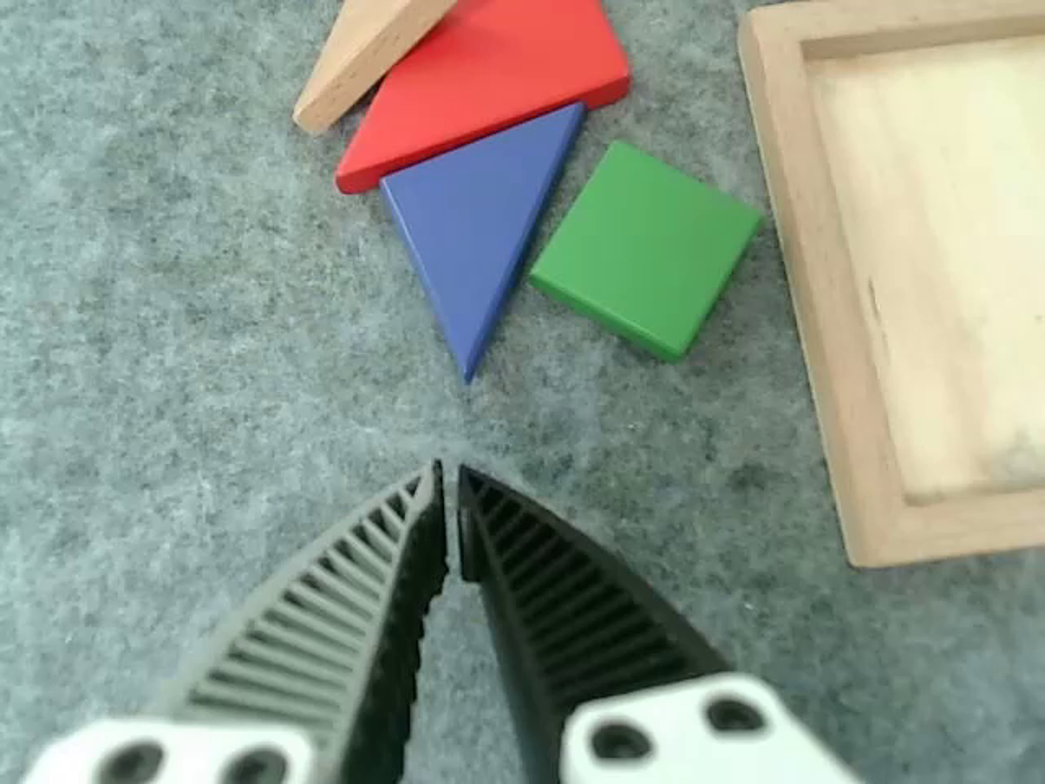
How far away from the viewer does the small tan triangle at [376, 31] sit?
Around 15.0 cm.

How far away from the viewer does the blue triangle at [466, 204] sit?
Around 15.0 cm.

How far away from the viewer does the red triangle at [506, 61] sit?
Around 15.6 cm.

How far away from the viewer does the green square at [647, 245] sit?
Around 14.5 cm.

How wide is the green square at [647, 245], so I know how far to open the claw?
Around 3.3 cm.

